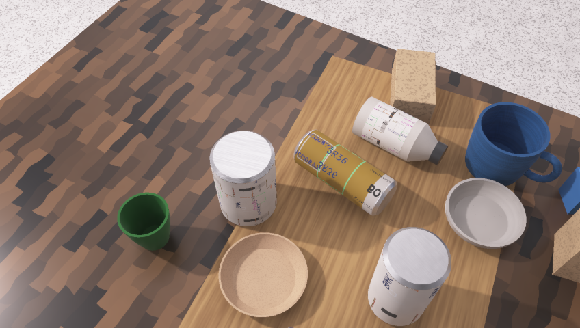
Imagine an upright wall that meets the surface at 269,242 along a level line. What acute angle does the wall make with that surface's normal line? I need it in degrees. 49 deg
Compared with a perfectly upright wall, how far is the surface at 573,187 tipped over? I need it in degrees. 0 deg
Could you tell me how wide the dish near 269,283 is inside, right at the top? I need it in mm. 99 millimeters
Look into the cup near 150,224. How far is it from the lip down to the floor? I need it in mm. 58 millimeters
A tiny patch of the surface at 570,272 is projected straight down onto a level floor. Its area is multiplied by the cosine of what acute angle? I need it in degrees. 90 deg
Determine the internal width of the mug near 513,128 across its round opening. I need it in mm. 80 millimeters
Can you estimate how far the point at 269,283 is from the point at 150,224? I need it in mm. 169 millimeters
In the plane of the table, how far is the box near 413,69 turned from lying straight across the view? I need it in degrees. 81 deg
